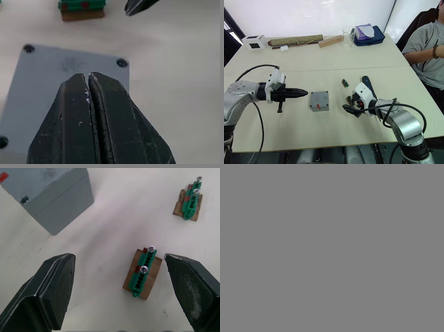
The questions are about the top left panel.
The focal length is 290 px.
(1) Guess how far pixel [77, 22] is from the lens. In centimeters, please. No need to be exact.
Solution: The distance from the camera to pixel [77, 22] is 29 centimeters.
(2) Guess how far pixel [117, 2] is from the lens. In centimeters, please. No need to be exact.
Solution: The distance from the camera to pixel [117, 2] is 32 centimeters.
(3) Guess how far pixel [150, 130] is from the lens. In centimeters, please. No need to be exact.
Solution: The distance from the camera to pixel [150, 130] is 7 centimeters.
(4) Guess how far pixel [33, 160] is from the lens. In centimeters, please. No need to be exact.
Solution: The distance from the camera to pixel [33, 160] is 6 centimeters.
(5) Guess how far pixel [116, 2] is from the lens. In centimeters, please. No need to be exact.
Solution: The distance from the camera to pixel [116, 2] is 32 centimeters.
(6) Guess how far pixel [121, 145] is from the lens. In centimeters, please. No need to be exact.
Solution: The distance from the camera to pixel [121, 145] is 6 centimeters.
